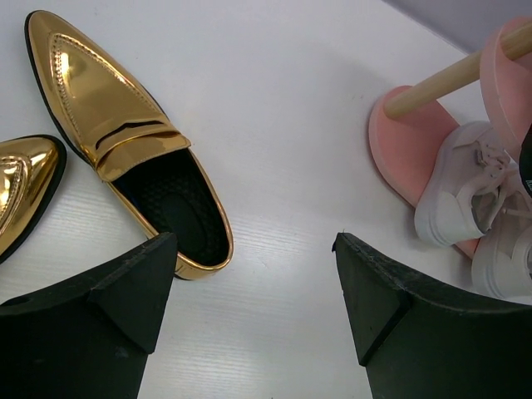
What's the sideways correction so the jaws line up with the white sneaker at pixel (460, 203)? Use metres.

0.258 to the right

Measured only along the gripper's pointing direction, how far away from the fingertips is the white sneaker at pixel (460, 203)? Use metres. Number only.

0.184

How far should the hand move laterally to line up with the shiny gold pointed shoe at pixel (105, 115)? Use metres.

0.136 to the left

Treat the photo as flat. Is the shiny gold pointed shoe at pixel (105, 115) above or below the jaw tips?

above

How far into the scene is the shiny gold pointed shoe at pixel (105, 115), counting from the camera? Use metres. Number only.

0.284

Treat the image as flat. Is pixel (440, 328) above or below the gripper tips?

below

